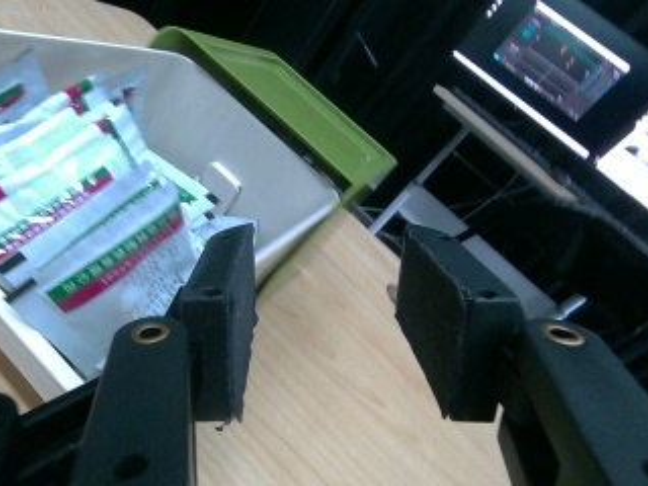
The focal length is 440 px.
* **viewer distance to the sachets at 57,217:** 0.16 meters
* **depth gap point 403,193 vs point 35,327:** 1.75 meters
* **point 17,221 distance from lens:** 0.15 meters
* **point 426,154 z distance from camera:** 2.11 meters
* **camera range to point 23,318:** 0.14 meters
* **sensor-to-point 59,233 distance:** 0.16 meters
* **point-to-point distance point 35,327–the sachets at 57,217:** 0.04 meters
* **point 102,286 depth:** 0.16 meters
